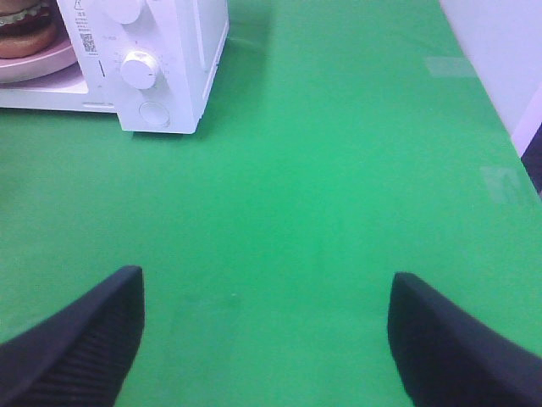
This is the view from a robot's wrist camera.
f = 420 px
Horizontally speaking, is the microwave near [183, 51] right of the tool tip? no
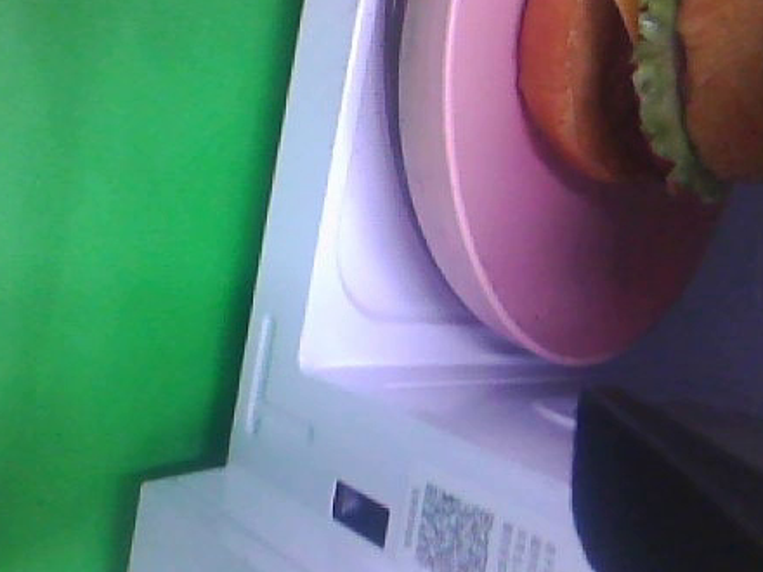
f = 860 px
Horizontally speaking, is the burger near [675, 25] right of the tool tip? yes
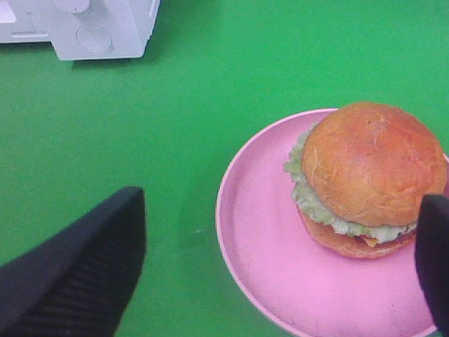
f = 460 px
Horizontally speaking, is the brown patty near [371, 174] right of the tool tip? yes
